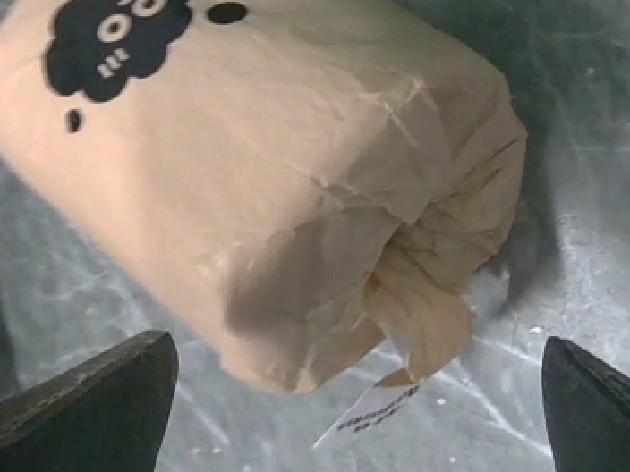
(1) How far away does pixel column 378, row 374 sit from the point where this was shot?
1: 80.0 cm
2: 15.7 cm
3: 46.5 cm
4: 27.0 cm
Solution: 4
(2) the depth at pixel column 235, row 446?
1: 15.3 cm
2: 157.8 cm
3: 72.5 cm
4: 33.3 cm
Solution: 4
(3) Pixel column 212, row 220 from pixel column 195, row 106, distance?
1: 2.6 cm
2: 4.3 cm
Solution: 1
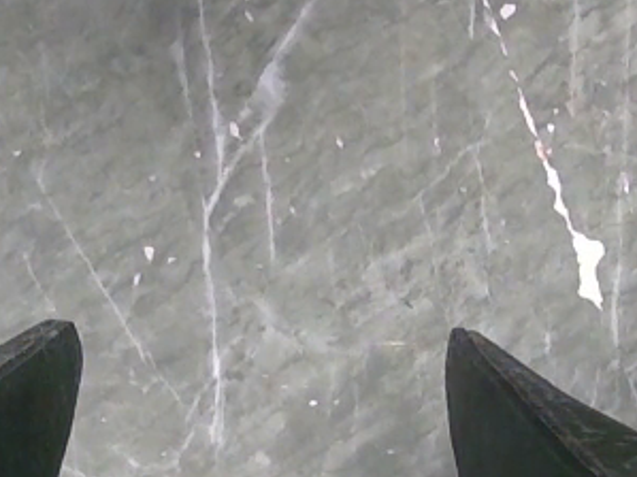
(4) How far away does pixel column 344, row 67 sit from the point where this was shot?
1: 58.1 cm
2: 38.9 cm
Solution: 2
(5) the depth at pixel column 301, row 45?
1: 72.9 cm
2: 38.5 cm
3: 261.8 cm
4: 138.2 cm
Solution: 2
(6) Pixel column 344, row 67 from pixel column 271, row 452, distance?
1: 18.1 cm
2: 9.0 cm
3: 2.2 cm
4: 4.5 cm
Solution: 1
